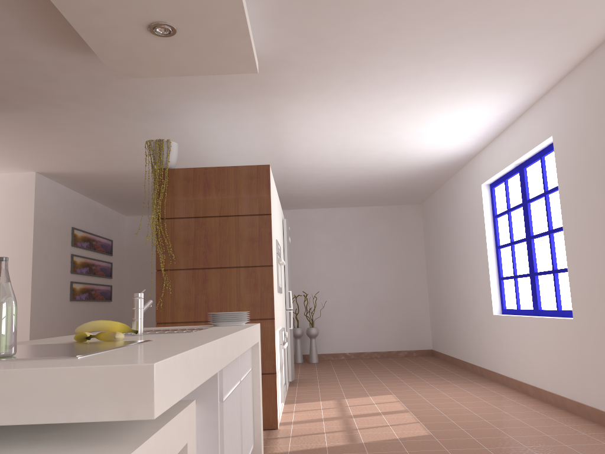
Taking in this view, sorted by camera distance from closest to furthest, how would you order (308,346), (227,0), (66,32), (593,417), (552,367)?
(227,0), (66,32), (593,417), (552,367), (308,346)

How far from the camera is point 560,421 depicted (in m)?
3.73

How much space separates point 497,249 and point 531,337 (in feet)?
4.15

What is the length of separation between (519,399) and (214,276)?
288 cm

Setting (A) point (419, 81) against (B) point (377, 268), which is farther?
(B) point (377, 268)

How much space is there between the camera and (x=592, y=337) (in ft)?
12.1

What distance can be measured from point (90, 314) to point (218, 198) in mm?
4136

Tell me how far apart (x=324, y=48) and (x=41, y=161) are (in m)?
3.65

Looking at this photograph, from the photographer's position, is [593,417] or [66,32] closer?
[66,32]

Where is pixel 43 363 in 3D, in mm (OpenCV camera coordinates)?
(-525, 276, 1062)

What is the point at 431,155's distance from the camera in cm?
590

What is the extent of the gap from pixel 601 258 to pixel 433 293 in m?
4.79

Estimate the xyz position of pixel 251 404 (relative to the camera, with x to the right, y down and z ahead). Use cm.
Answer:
(-27, 95, 281)

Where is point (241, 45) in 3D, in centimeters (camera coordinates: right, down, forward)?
(-34, -103, 296)

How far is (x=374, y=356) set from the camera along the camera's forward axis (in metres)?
8.50

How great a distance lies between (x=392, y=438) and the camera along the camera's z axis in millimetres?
3450

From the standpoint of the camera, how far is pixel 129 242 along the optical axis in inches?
347

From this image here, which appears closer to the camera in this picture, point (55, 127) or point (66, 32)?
point (66, 32)

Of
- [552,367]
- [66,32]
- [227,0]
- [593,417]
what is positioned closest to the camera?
[227,0]

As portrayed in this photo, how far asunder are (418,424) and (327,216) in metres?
5.29

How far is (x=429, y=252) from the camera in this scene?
8402mm

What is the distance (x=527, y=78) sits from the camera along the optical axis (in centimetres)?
391

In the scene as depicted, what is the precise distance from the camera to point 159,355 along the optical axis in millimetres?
1134
